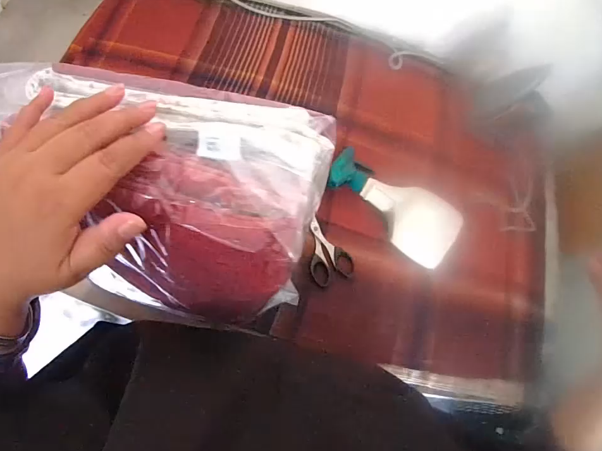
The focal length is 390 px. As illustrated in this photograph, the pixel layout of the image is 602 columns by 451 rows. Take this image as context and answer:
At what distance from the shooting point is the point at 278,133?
0.25m

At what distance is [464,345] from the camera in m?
0.57

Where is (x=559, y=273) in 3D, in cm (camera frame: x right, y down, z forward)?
(55.1, 9.9, 68.5)

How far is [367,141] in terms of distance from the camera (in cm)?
66.5

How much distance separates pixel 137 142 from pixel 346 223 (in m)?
0.42

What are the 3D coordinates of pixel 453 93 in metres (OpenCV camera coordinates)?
(0.318, -0.266, 0.723)

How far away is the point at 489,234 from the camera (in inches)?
25.08

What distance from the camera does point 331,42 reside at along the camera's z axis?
28.36 inches

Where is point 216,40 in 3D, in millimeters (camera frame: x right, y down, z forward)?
(-151, -350, 663)

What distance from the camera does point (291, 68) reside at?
2.238ft

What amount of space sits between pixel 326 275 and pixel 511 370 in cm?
37.6

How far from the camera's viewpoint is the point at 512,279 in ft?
2.04

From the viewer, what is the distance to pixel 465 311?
58.4 cm

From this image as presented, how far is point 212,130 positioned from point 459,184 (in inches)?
21.48

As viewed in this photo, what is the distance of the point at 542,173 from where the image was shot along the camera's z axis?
710 mm

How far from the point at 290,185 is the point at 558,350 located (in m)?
0.71
